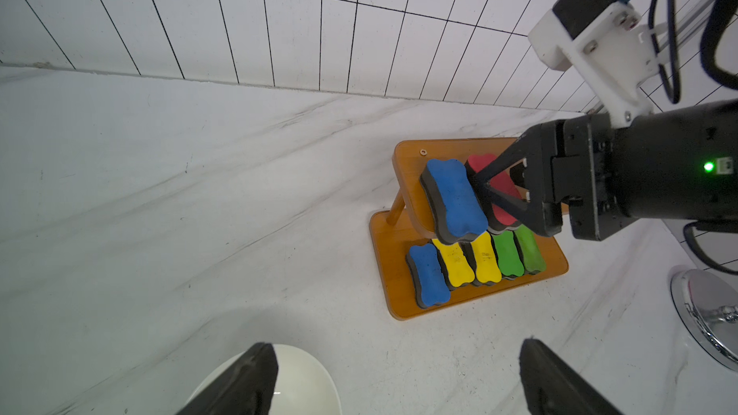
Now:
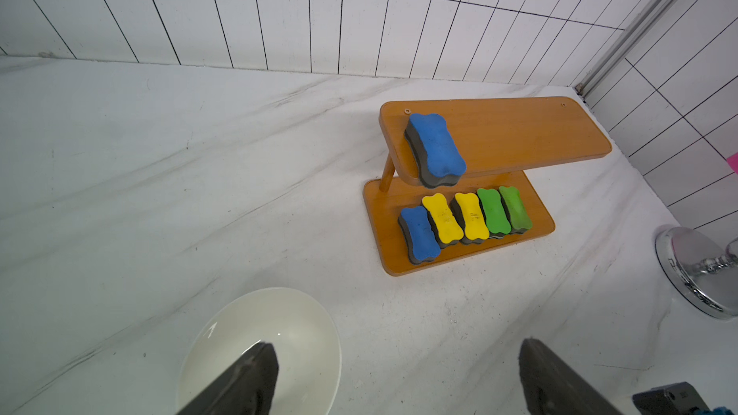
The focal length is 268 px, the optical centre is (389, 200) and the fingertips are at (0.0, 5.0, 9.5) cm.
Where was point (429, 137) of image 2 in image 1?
[448, 188]
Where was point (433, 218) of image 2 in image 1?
[443, 258]
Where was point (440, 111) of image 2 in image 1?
[458, 153]
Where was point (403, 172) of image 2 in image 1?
[417, 223]
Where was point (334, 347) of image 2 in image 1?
[335, 410]
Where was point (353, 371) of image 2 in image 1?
out of view
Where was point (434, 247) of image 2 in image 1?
[444, 291]
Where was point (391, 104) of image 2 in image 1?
[406, 144]
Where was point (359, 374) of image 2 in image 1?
out of view
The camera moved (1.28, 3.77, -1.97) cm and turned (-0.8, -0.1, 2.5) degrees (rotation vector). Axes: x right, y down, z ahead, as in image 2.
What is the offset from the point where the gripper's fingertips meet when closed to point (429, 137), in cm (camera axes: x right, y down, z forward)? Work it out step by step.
Same point in image 1: (448, 188)
Lens distortion: small, but non-square pixels can throw off triangulation
Depth by eye ≈ 23.7 cm
Right of the camera ≈ 3.5 cm
Down from the camera ≈ -5.2 cm
From the fingertips = (right, down, depth) - fingertips = (3.5, -5.2, 23.7) - (0.0, 5.0, 9.5) = (3.5, -10.2, 14.2) cm
If I closed now, would that point be between the fingertips? no
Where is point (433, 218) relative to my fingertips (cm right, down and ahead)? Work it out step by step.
Same point in image 1: (443, 258)
Lens distortion: small, but non-square pixels can throw off triangulation
Depth by eye ≈ 35.6 cm
Right of the camera = (x - centre x) · depth / focal length = (433 - 389) · 35.6 / 268 = 5.8 cm
Down from the camera = (y - centre y) · depth / focal length = (218 - 200) · 35.6 / 268 = 2.4 cm
From the fingertips = (right, down, depth) - fingertips = (5.8, 2.4, 35.6) - (0.0, 5.0, 9.5) = (5.8, -2.6, 26.1) cm
If I closed now, would that point be between the fingertips? no
